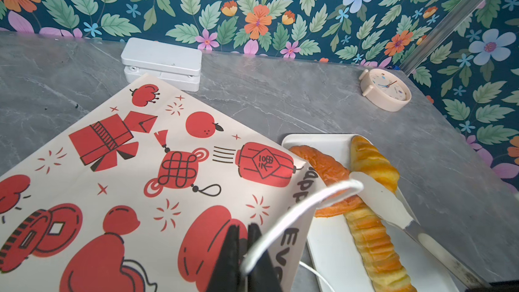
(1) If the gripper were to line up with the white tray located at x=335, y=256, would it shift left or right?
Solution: Right.
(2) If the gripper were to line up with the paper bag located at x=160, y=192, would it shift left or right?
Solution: Left.
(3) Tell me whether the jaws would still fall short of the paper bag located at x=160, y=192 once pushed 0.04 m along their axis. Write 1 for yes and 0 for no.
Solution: 1
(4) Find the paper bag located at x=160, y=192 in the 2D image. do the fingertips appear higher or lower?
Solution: Lower.
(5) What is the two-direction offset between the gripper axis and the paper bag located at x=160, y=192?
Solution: 0.077 m left, 0.058 m down.
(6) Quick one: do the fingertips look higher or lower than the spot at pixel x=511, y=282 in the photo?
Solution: Higher.
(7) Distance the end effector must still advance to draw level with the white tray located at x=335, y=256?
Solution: 0.120 m.
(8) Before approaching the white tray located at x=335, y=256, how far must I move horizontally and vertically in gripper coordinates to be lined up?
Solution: 0.134 m right, 0.214 m down.
